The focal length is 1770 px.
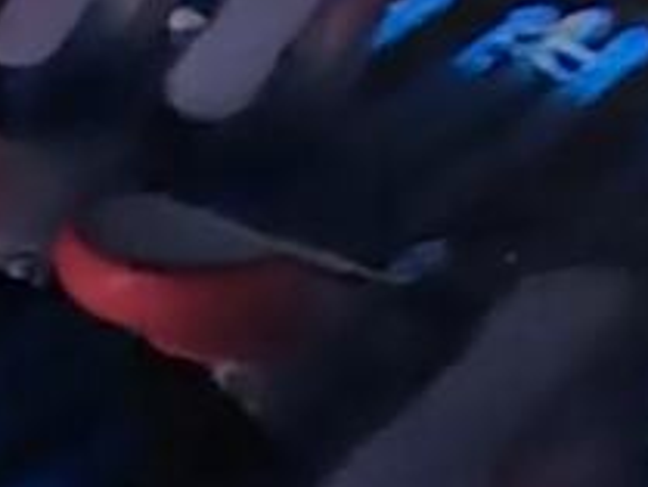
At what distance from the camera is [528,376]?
2.088ft

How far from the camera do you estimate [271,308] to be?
0.626 meters

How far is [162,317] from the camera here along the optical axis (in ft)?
2.002

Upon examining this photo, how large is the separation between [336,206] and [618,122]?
0.222m

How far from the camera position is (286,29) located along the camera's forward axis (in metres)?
0.916

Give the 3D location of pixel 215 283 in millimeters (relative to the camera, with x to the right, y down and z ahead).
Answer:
(-37, 14, 608)

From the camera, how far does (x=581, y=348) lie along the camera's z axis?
25.47 inches

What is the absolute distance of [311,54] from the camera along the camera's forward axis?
0.921m

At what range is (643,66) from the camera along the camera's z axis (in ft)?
3.560

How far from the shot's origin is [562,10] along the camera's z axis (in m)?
1.119

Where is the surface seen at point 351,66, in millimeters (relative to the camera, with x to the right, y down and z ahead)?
(15, -95, 953)

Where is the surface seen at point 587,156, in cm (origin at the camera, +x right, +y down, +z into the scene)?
(14.3, -4.7, 98.1)

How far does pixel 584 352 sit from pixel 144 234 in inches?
6.43

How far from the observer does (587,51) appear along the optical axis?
3.568 feet
